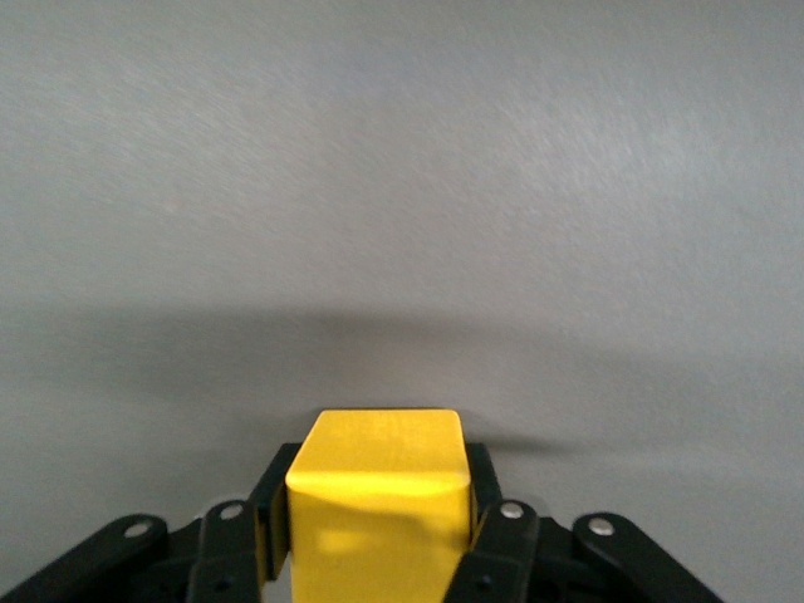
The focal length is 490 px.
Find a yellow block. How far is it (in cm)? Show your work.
Pixel: (378, 478)
Edge pixels: (289, 506), (469, 506)
Size in pixels = 469 - 289 = 180 px
Physical size ≈ 4.8 cm
Distance = focal length × physical size / size in pixels = 490 × 4.8 / 180 = 13.1 cm
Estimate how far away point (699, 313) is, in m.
0.18
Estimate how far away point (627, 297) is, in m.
0.17
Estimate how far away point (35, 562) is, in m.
0.19
